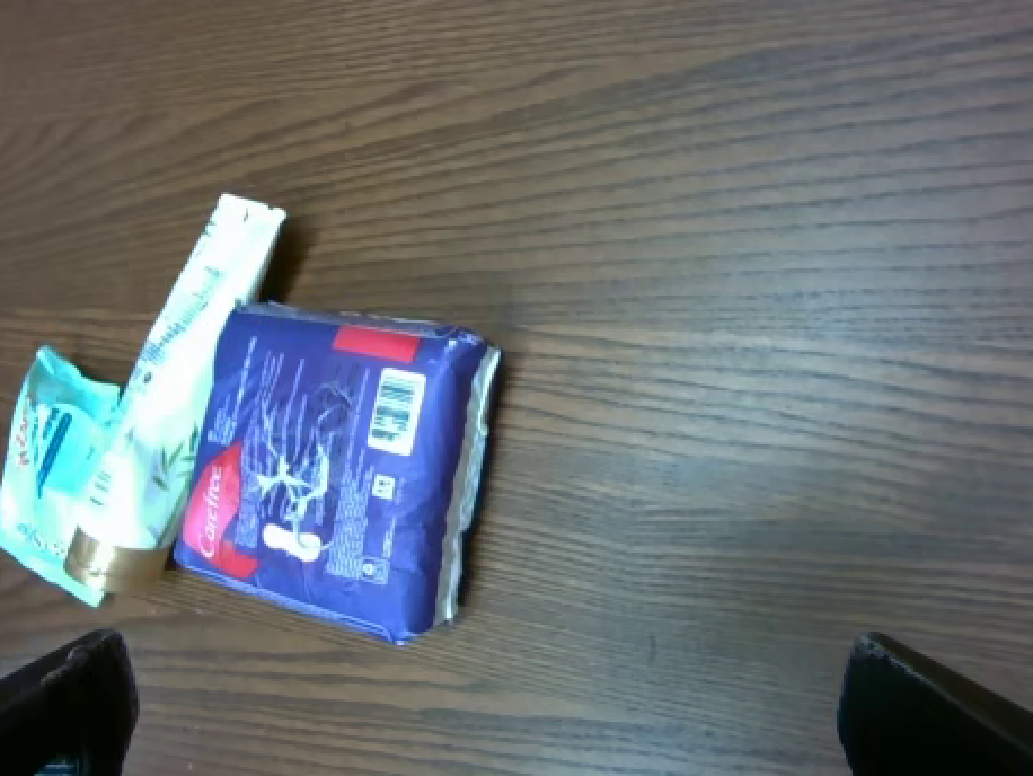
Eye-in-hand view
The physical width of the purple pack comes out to 126 millimeters.
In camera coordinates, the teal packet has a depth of 401 millimeters.
